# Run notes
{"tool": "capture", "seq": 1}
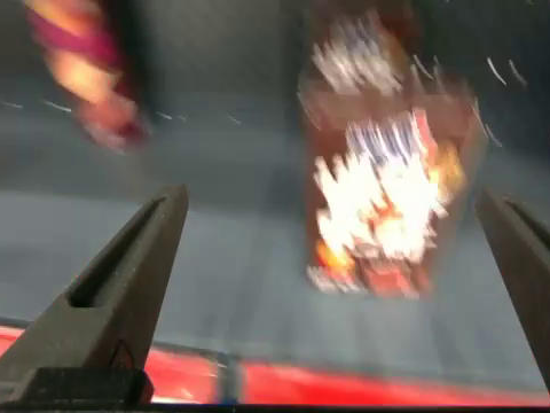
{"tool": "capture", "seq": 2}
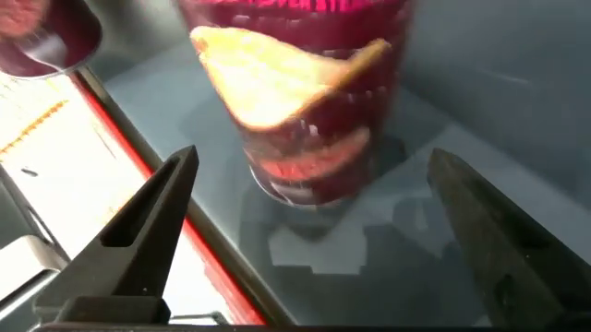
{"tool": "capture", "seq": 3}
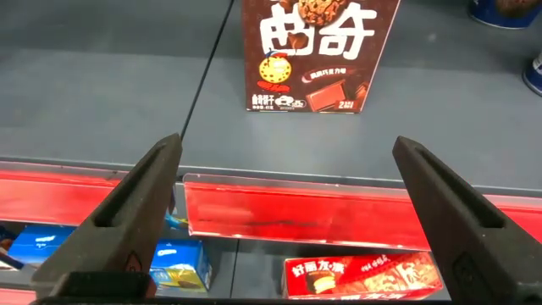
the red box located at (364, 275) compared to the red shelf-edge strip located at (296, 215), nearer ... the red shelf-edge strip
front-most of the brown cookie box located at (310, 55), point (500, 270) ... point (500, 270)
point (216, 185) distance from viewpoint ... 19cm
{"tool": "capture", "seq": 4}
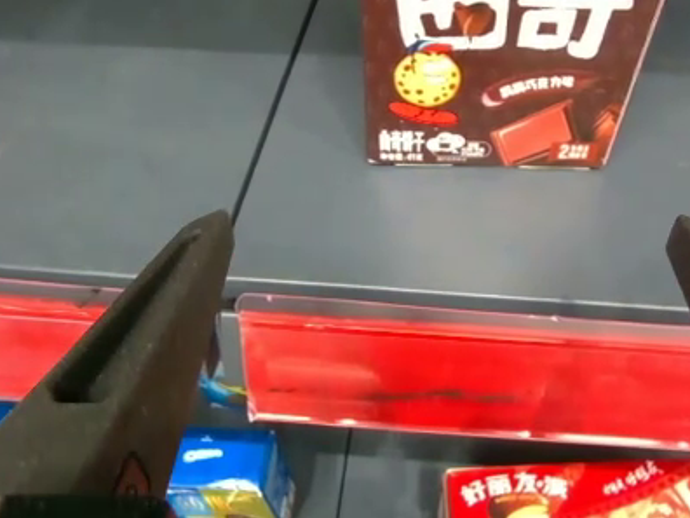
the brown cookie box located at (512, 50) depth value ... 18cm
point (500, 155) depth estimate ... 21cm
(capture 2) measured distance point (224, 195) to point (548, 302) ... 14cm
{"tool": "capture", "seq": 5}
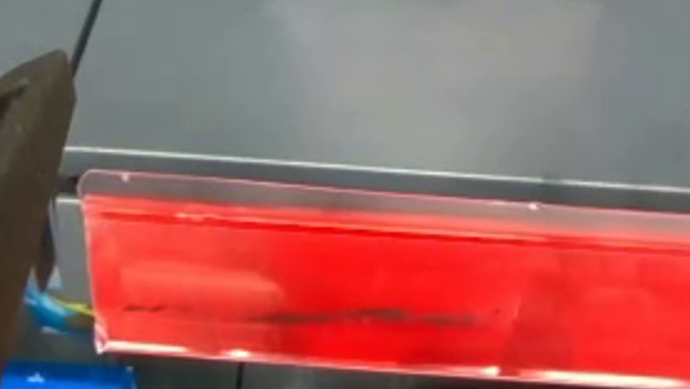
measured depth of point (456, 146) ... 19cm
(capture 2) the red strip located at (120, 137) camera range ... 19cm
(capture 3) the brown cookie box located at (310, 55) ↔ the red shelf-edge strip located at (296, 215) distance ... 11cm
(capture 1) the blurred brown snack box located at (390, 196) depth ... 23cm
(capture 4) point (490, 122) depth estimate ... 20cm
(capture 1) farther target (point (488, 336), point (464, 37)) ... point (464, 37)
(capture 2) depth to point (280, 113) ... 8cm
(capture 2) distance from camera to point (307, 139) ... 9cm
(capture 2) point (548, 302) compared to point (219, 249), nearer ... point (548, 302)
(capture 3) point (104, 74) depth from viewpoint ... 25cm
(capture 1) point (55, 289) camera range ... 31cm
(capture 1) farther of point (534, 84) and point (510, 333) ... point (534, 84)
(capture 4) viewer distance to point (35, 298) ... 20cm
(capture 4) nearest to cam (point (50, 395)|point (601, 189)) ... point (50, 395)
